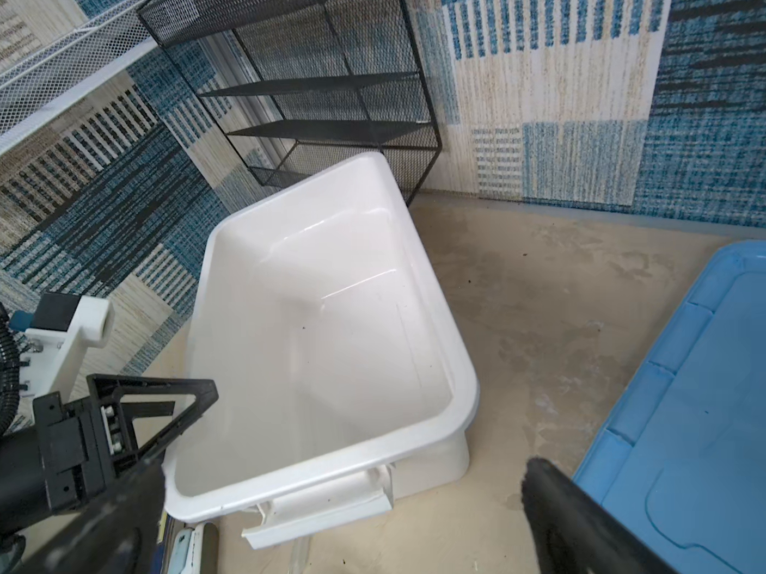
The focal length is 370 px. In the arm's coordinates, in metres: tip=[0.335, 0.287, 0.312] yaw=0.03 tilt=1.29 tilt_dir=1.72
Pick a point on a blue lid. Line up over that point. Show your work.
Blue lid: at (733, 405)
Going straight down, the gripper lands: below the image
Error right in the image ≈ 0.231 m
Error up in the image ≈ 0.109 m
Image right, in the arm's axes = (cos(yaw), sin(yaw)) = (cos(0.03), sin(0.03)) = (1.000, 0.030)
Image up, in the arm's axes = (-sin(yaw), cos(yaw)) = (-0.030, 1.000)
Move = error right × image right + error up × image up = 0.231 × (1.000, 0.030) + 0.109 × (-0.030, 1.000) = (0.228, 0.116) m
Target = tip + move = (0.335, 0.287) + (0.228, 0.116) = (0.563, 0.403) m
Distance to move = √(0.228² + 0.116²) = 0.256 m
Lined up already (within 0.02 m)? 0.256 ≥ 0.02, so no
